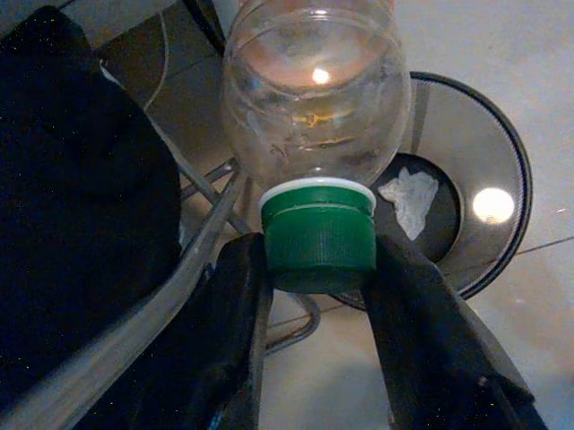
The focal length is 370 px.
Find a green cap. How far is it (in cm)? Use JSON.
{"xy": [317, 219], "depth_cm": 8.2}
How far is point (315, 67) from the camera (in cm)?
10.2
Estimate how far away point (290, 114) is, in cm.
10.1
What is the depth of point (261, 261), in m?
0.09
